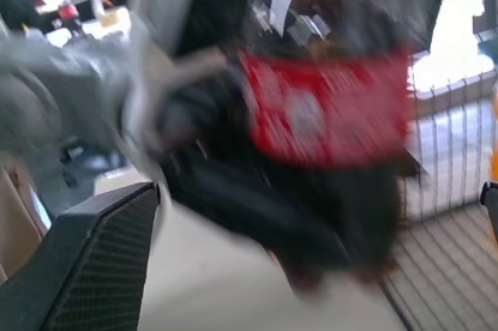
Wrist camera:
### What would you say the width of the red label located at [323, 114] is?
Around 3.2 centimetres.

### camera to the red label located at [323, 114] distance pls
Around 14.1 centimetres.

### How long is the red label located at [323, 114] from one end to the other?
Around 4.9 centimetres.

